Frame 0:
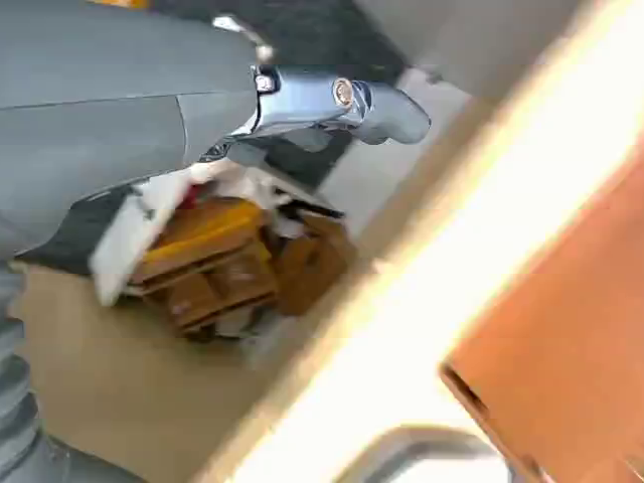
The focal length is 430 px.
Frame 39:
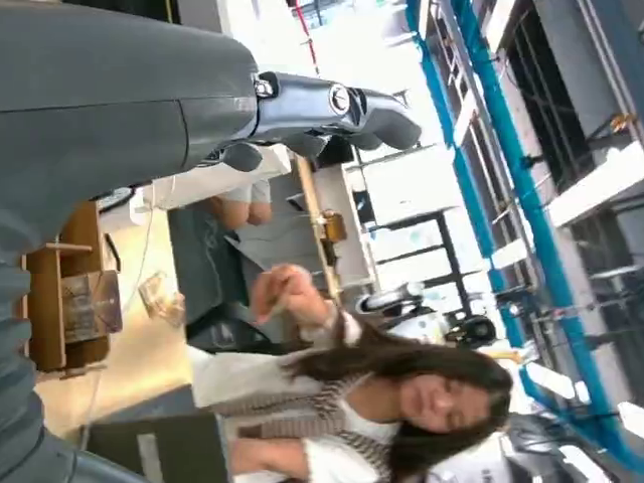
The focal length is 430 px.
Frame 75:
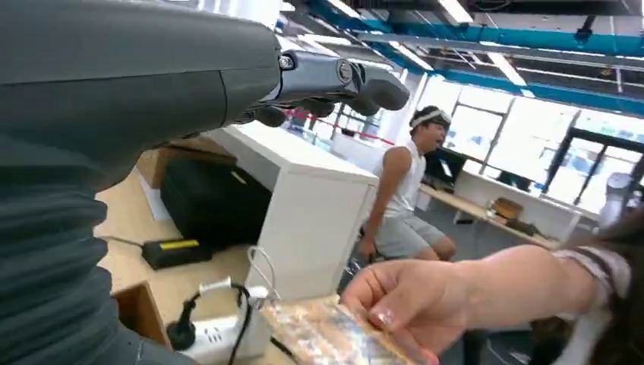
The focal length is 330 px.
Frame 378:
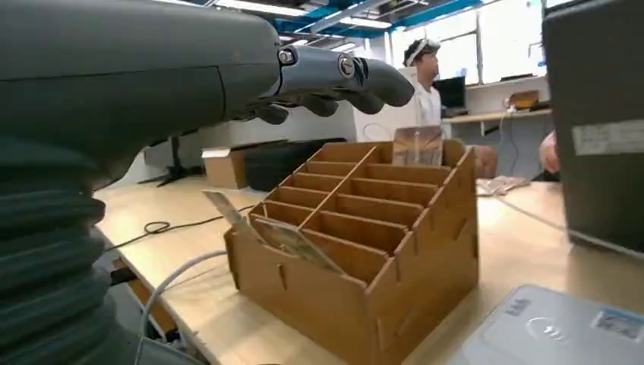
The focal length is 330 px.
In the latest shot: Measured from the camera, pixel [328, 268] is 23.1 centimeters away.
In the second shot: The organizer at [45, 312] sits 32.6 centimeters from the camera.
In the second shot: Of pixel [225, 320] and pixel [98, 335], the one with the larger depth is pixel [225, 320].
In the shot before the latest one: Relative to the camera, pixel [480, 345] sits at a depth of 83.6 centimeters.
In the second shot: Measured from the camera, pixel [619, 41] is 225.1 centimeters away.
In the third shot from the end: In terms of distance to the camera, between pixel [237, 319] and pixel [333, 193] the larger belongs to pixel [333, 193].
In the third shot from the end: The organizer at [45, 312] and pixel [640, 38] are 293.0 centimeters apart.
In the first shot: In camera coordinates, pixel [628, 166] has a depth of 18.7 centimeters.
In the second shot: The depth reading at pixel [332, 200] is 294.6 centimeters.
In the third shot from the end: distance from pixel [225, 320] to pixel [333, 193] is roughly 190.8 centimeters
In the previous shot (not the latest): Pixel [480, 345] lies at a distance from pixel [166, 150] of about 94.2 centimeters.
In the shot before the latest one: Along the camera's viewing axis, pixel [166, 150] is 80.3 centimeters out.
